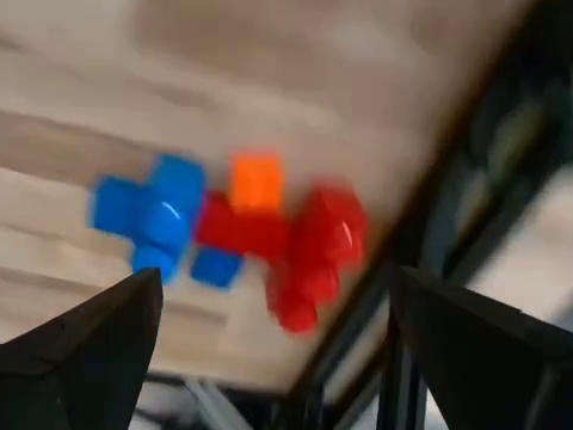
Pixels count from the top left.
> A graduated filter darkens the photo progressively toward its top edge. Which of the blue brick seen at (217,264) or the orange block seen at (254,195) gets darkened more?
the orange block
> Which is safer from a crop that removes the top part of the photo, the blue brick seen at (217,264) or the orange block seen at (254,195)?
the blue brick
